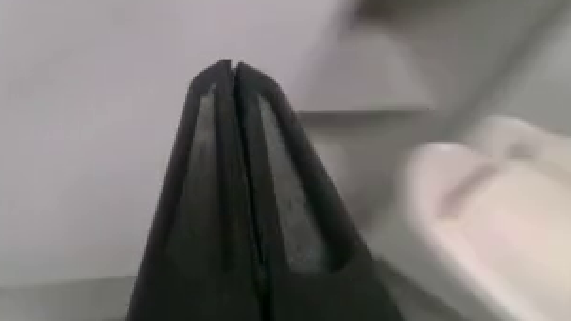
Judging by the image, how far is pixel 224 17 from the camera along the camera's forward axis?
0.44 metres

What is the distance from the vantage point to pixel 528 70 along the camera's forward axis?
2.100 feet

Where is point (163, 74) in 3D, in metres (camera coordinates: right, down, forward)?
(-0.094, -0.065, 0.454)

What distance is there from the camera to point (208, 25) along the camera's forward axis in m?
0.44

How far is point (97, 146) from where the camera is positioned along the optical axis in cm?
48.1

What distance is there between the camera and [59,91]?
0.42 metres

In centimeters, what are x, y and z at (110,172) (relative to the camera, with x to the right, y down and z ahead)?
(-15.2, 1.1, 51.2)

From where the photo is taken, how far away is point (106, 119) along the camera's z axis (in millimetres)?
464

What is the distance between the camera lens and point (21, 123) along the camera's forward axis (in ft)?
1.41

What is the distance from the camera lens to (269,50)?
0.48m

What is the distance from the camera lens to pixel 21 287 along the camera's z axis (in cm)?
59.9
